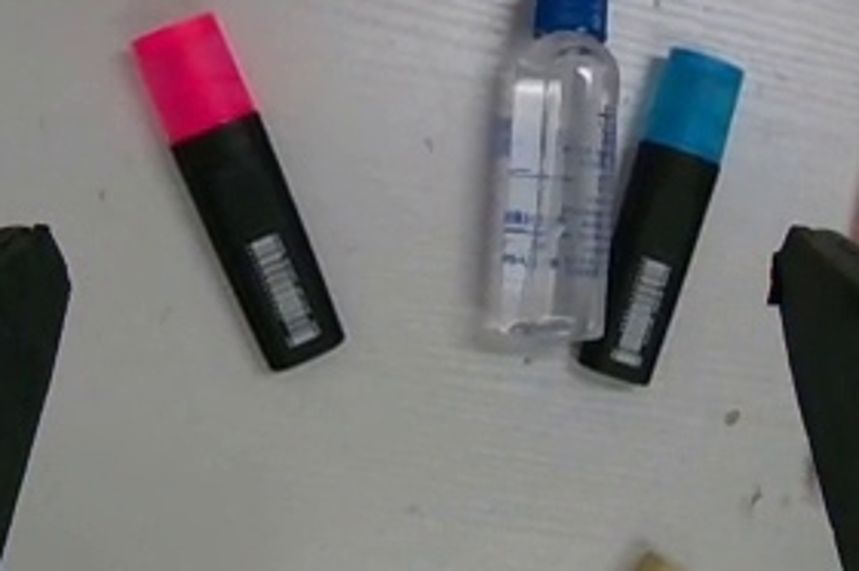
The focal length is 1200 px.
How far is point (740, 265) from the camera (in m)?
0.39
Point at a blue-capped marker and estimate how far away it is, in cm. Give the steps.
Pixel: (679, 158)
Endpoints: (610, 376), (710, 57)
Size in pixels = sqrt((710 - 610)^2 + (376 - 57)^2) = 334 px
True size ≈ 10.4 cm
Depth = focal length * true size / size in pixels = 1200 * 10.4 / 334 = 37.4 cm
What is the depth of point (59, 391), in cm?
34.1
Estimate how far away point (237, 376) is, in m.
0.35
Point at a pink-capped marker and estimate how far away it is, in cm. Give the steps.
Pixel: (207, 118)
Endpoints: (169, 24), (311, 357)
Size in pixels = sqrt((311 - 169)^2 + (357 - 24)^2) = 362 px
True size ≈ 10.4 cm
Depth = focal length * true size / size in pixels = 1200 * 10.4 / 362 = 34.5 cm
